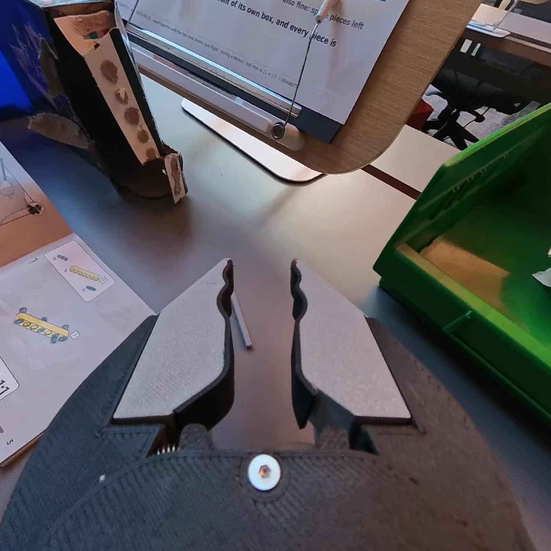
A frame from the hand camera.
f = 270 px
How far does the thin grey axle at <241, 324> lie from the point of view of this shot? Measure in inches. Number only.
7.3
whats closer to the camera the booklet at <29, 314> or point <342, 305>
point <342, 305>
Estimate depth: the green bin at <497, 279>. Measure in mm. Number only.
256
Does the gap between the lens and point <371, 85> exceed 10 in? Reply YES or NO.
NO
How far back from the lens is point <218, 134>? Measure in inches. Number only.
13.4
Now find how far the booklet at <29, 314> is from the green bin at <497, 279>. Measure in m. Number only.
0.372
